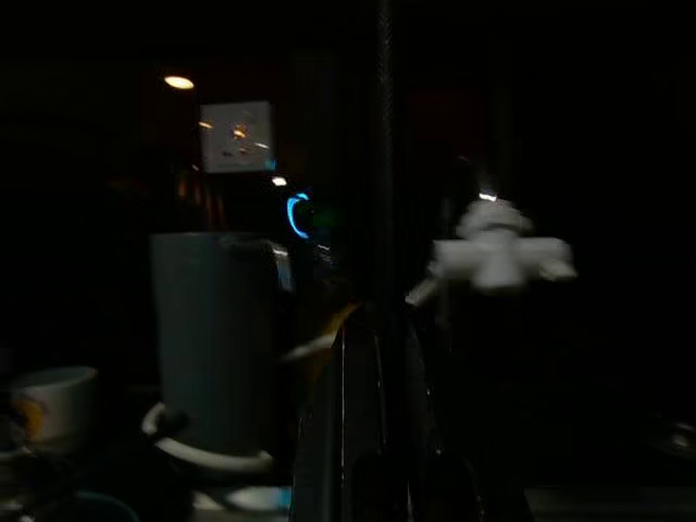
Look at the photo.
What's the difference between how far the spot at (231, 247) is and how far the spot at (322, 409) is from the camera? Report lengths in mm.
346

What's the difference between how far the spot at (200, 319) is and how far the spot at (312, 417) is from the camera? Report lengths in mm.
344

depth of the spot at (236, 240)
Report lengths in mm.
418

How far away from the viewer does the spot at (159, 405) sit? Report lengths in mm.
451

